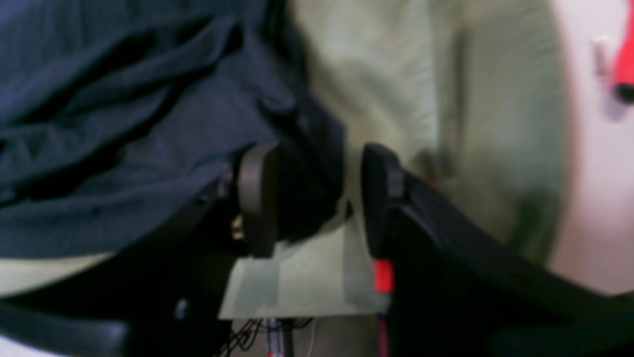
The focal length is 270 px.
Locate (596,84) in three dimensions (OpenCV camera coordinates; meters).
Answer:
(0.138, -0.047, 0.132)

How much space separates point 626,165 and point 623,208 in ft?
0.071

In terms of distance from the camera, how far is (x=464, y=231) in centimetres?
6.4

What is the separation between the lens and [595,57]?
0.427 feet

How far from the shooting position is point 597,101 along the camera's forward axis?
13.2 centimetres

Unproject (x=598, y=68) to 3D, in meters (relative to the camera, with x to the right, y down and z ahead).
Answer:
(0.137, -0.054, 0.130)

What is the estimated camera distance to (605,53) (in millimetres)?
129

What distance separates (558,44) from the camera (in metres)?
0.126

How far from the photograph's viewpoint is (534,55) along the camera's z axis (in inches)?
5.05

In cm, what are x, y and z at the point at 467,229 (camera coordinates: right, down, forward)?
(3.5, 1.2, 6.4)

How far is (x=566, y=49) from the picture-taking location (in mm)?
132

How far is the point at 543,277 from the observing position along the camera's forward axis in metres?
0.051

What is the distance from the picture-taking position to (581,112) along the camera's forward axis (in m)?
0.132

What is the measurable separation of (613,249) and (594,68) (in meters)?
0.090
